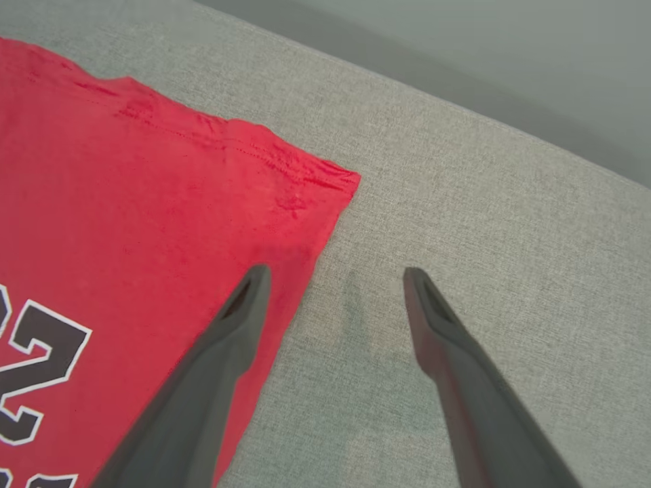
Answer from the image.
Q: Determine whether the spot at (513, 272) is located at a distance greater than 4 in from the camera. Format: JSON
A: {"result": true}
Q: Judging from the image, how far is the spot at (595, 95) from the spot at (32, 341)? I need it in inches. Format: JSON
A: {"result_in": 20.5}
Q: The spot at (32, 341) or the spot at (595, 95), which one's closer? Format: JSON
A: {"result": "spot at (32, 341)"}
